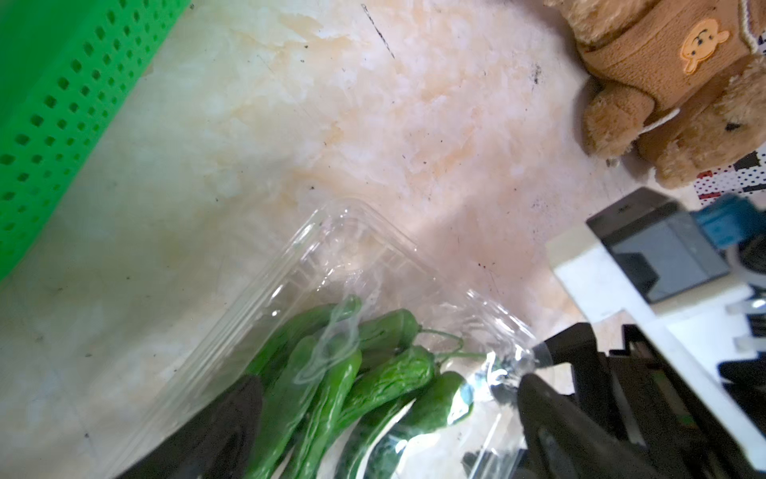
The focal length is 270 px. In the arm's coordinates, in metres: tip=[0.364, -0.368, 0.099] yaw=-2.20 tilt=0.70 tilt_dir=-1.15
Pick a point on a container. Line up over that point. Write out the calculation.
Container: pixel (347, 255)
Where the gripper would land: (334, 338)
Error right in the image: about 0.007 m
Error up in the image: about 0.050 m
Image right, in the arm's axes = (cos(yaw), sin(yaw)) = (cos(-2.20), sin(-2.20)) = (-0.589, -0.808)
Image up, in the arm's axes = (-sin(yaw), cos(yaw)) = (0.808, -0.589)
Move = error right * image right + error up * image up = 0.007 * (-0.589, -0.808) + 0.050 * (0.808, -0.589) = (0.036, -0.035) m
New position = tip + move = (0.364, -0.368) + (0.036, -0.035) = (0.400, -0.403) m
Length of the move = sqrt(0.036^2 + (-0.035)^2) = 0.050 m
Lined up before moving (within 0.02 m)? 0.050 >= 0.02, so no
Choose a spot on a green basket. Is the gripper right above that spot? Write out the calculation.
Green basket: pixel (78, 48)
Where the gripper would land: (334, 338)
Error right in the image: about -0.109 m
Error up in the image: about 0.115 m
Image right, in the arm's axes = (cos(yaw), sin(yaw)) = (cos(-2.20), sin(-2.20)) = (-0.589, -0.808)
Image up, in the arm's axes = (-sin(yaw), cos(yaw)) = (0.808, -0.589)
Move = error right * image right + error up * image up = -0.109 * (-0.589, -0.808) + 0.115 * (0.808, -0.589) = (0.157, 0.020) m
New position = tip + move = (0.364, -0.368) + (0.157, 0.020) = (0.521, -0.348) m
Length of the move = sqrt(0.157^2 + 0.020^2) = 0.158 m
Lined up (within 0.02 m)? 0.158 >= 0.02, so no
